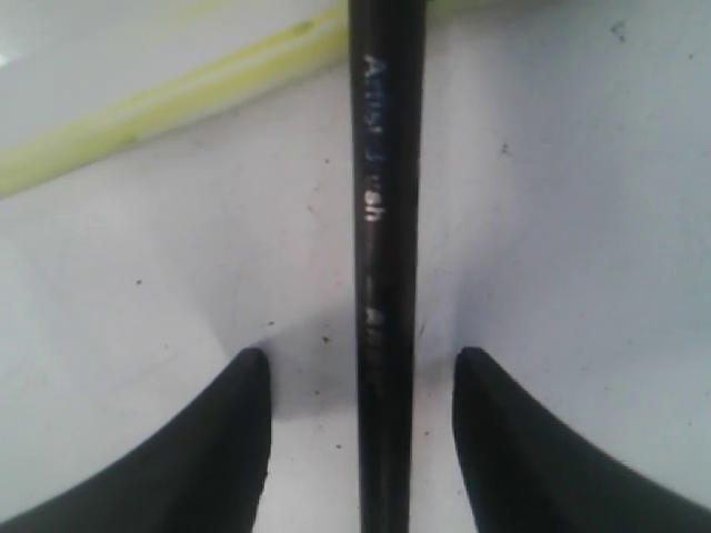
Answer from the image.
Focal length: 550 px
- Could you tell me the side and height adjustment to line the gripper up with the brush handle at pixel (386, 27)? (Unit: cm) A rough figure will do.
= right by 0, up by 7
